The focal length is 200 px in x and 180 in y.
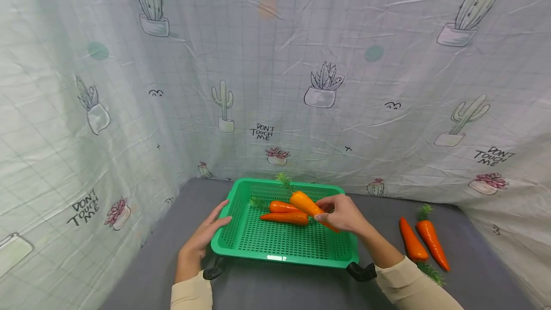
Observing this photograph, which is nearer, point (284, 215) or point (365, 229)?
point (365, 229)

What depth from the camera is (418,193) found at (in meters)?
0.692

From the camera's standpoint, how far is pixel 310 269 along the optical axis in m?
0.527

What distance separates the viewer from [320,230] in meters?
0.623

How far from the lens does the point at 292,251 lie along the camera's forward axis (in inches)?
22.38

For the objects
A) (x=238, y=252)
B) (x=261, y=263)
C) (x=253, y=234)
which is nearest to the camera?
(x=238, y=252)

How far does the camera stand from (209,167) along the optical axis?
74.0 centimetres

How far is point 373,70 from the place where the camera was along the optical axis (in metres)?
0.459

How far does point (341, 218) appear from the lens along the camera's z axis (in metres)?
0.432

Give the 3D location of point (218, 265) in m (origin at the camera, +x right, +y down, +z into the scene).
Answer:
(-0.134, 0.270, 0.454)

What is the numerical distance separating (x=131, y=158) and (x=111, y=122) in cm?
10.8

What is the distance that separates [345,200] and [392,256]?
13.9 cm

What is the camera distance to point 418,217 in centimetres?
65.7

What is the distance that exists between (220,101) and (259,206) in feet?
1.246

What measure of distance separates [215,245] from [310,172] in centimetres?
38.7

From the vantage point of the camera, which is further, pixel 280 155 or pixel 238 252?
pixel 280 155

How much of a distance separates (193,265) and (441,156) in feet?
2.395

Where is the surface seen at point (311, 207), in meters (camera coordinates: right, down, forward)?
(0.084, 0.140, 0.505)

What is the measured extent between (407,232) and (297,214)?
0.334 meters

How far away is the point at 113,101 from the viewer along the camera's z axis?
46.3 centimetres

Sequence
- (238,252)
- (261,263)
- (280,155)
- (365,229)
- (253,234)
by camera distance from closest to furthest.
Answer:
1. (365,229)
2. (238,252)
3. (261,263)
4. (253,234)
5. (280,155)

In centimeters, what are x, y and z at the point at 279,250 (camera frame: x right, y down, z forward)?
(0.4, 29.2, 57.1)
